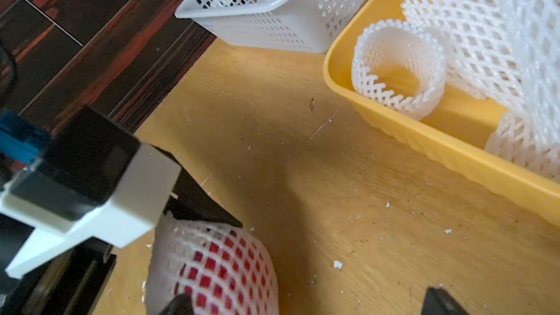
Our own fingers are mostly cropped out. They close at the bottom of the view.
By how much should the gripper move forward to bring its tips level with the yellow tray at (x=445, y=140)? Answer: 3.8 inches
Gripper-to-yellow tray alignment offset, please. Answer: right by 3.2 inches / up by 0.2 inches
